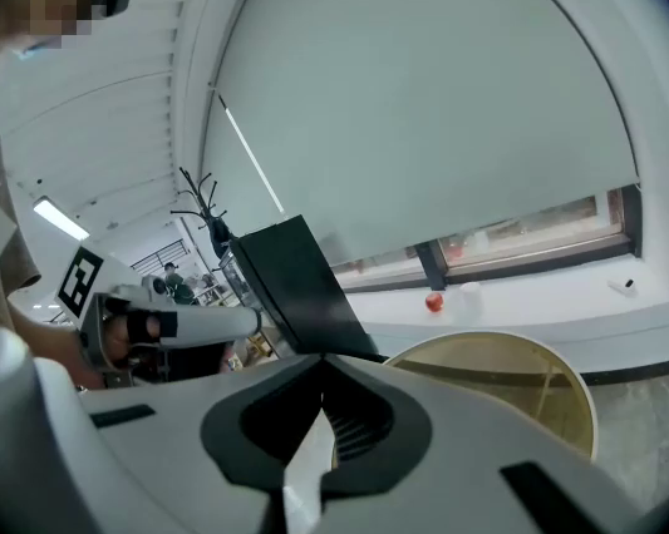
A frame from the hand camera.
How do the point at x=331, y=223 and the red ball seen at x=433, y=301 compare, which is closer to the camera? It's the red ball seen at x=433, y=301.
